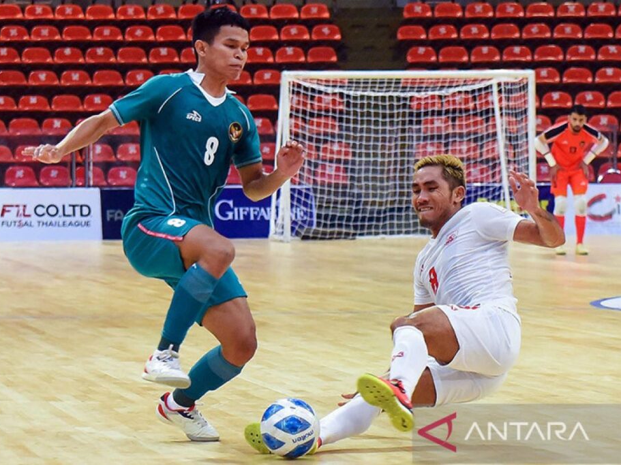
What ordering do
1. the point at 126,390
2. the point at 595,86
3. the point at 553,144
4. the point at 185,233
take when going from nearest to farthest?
the point at 185,233 → the point at 126,390 → the point at 553,144 → the point at 595,86

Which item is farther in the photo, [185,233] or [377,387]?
[185,233]

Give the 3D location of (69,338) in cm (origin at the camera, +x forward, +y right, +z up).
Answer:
(794, -170, -75)

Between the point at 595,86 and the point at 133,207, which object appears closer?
the point at 133,207

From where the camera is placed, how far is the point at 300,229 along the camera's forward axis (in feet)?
59.6

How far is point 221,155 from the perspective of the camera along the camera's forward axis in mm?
4838

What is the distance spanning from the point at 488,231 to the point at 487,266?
15cm

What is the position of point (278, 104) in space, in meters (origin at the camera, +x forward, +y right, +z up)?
(21.76, -0.62, 2.48)

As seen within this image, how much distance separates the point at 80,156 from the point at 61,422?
1351 cm

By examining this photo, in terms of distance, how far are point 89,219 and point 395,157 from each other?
5125mm

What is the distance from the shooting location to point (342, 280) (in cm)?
1183

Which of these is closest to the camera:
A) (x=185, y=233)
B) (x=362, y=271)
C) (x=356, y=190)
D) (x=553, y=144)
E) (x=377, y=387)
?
(x=377, y=387)

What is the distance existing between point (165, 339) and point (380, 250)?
1176cm

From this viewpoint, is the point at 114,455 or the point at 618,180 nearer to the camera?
the point at 114,455

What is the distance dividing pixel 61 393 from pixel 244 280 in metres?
6.03

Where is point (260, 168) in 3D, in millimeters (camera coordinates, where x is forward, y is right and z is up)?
(5155, -228, 293)

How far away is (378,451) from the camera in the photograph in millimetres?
4462

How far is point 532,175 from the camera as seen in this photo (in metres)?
17.0

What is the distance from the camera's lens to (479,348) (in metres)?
4.39

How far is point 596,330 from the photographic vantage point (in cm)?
814

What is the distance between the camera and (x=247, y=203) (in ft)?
60.3

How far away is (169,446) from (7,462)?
2.22ft

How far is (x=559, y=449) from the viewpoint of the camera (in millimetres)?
4426
